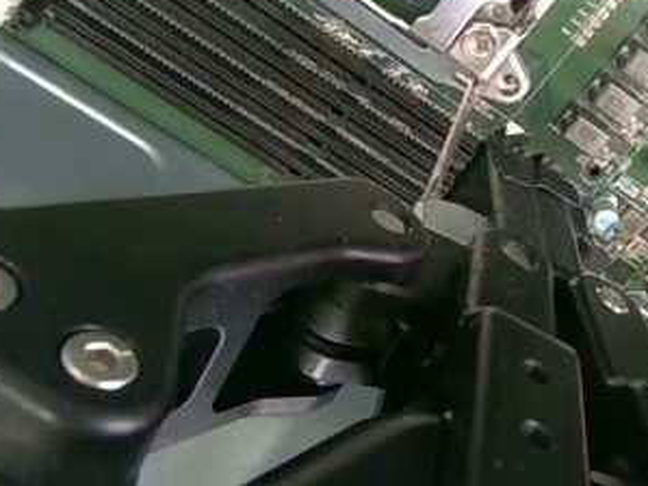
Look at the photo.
Guess how far the spot at pixel column 230, row 276 is from the lens.
A. 42 millimeters
B. 91 millimeters
=> B
Need to know the nearer one: the spot at pixel column 133, row 20 or the spot at pixel column 332, row 209.
A. the spot at pixel column 133, row 20
B. the spot at pixel column 332, row 209
=> B
Estimate the camera's range to the spot at pixel column 445, row 157.
A. 206 millimeters
B. 395 millimeters
=> A
How far is the spot at pixel column 317, row 66 from where the picture was taken?
A. 65 millimeters
B. 36 millimeters
C. 208 millimeters
D. 116 millimeters
=> C
How far back from the lens is the spot at pixel column 428, row 402?
A. 336 millimeters
B. 224 millimeters
C. 99 millimeters
D. 149 millimeters
=> C
